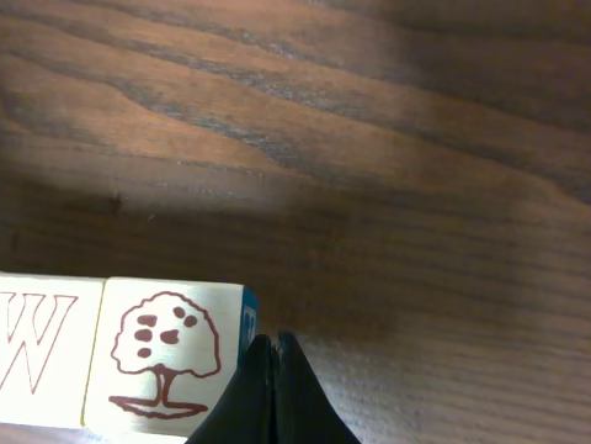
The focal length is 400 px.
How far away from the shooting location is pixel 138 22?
0.418 ft

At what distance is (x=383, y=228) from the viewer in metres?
0.122

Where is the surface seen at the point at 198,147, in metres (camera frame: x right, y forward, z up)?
(-0.031, 0.125, 0.024)

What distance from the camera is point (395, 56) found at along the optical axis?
12.4 cm

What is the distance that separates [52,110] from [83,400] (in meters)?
0.098

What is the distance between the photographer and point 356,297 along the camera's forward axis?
12.1cm

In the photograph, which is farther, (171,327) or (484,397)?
(484,397)

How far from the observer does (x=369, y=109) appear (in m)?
0.124

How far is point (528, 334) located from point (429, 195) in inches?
1.90

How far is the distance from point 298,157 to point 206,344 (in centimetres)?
6.5

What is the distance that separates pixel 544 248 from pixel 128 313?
11.4 cm

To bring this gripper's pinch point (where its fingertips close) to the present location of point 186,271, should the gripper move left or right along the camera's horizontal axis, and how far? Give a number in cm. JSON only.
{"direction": "left", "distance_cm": 2.6}

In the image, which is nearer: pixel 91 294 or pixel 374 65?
pixel 91 294

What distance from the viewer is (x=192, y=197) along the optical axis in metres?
0.124

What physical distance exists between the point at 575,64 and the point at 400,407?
11.2 cm

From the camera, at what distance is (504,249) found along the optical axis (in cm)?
12.1

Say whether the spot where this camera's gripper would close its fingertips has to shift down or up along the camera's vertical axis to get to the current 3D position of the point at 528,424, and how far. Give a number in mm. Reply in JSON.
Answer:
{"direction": "down", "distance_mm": 23}

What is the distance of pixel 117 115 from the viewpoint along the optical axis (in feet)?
0.415

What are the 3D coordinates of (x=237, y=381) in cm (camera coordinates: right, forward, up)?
(-1.0, 6.9, -2.8)

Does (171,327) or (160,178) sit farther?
(160,178)

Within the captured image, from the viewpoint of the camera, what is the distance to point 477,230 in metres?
0.121

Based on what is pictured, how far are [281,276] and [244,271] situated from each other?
11 millimetres

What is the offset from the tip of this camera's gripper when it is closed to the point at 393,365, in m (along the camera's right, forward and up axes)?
(0.037, 0.026, -0.008)

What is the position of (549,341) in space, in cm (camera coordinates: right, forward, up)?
(7.2, 11.9, -3.4)

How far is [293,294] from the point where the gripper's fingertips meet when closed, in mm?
31
